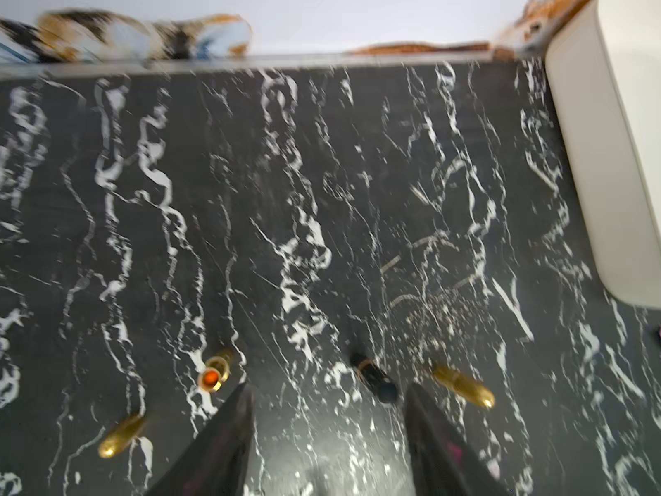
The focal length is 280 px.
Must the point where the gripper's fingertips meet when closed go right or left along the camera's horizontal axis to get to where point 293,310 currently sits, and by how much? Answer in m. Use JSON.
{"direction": "left", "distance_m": 0.038}

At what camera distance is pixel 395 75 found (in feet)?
1.088

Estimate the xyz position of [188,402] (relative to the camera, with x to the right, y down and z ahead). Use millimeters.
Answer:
(-130, 132, 258)

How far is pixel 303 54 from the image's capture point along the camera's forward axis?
12.57 inches

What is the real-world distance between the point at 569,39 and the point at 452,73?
0.131 metres

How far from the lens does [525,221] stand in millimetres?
341

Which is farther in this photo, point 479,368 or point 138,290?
point 479,368

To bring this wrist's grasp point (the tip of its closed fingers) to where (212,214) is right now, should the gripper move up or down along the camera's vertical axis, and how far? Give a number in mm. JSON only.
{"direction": "up", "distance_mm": 80}

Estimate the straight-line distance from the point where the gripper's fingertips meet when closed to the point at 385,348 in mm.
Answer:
212

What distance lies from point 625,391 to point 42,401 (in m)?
0.616

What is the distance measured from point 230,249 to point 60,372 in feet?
0.559

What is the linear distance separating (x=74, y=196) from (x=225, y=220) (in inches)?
5.36

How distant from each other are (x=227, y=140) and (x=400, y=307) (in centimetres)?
24.8

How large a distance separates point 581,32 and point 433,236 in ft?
0.889

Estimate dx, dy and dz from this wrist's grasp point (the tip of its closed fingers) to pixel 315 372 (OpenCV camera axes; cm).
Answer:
(-1.6, 6.8, 18.3)

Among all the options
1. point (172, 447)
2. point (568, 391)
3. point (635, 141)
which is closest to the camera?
point (172, 447)

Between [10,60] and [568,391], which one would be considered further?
[568,391]

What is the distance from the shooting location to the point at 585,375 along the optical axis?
0.332 m

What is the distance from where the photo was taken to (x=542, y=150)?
0.356 metres

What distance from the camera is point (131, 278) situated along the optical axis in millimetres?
260

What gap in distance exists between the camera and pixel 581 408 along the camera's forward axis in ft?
1.071

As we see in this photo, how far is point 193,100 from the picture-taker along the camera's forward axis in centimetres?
28.7

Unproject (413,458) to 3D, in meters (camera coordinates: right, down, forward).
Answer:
(0.027, 0.064, 0.091)

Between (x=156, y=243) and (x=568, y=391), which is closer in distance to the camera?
(x=156, y=243)

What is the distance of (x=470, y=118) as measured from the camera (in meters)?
0.343

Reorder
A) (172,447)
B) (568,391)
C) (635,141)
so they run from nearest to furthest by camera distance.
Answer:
(172,447) → (635,141) → (568,391)

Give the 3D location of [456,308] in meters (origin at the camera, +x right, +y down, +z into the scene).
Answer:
(0.143, 0.063, 0.313)
